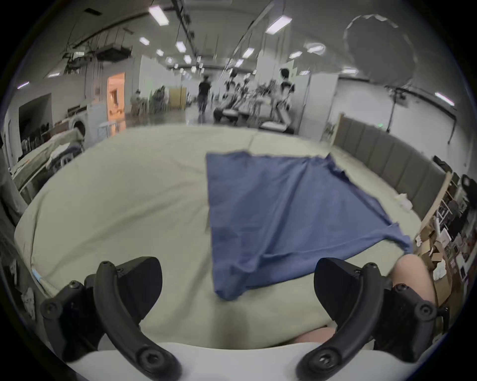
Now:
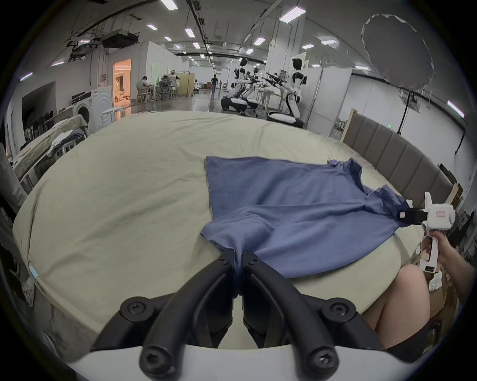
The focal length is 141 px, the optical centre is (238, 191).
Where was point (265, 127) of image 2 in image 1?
[257, 134]
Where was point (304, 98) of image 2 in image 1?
[294, 105]
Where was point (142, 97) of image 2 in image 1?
[136, 110]
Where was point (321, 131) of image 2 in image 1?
[311, 135]
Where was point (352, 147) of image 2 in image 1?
[343, 148]
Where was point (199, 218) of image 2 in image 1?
[194, 219]
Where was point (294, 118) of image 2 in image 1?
[284, 126]
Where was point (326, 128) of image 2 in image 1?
[317, 132]
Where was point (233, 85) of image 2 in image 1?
[224, 96]
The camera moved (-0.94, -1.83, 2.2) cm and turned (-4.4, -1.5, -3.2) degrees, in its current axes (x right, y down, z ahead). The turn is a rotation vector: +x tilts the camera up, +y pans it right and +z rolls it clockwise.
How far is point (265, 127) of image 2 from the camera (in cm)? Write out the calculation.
Same point in image 1: (257, 134)
Lens distortion: too large to triangulate
Depth ≈ 77.2 cm
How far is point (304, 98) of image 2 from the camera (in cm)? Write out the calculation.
Same point in image 1: (294, 105)
Lens distortion: too large to triangulate
Depth ≈ 307.1 cm
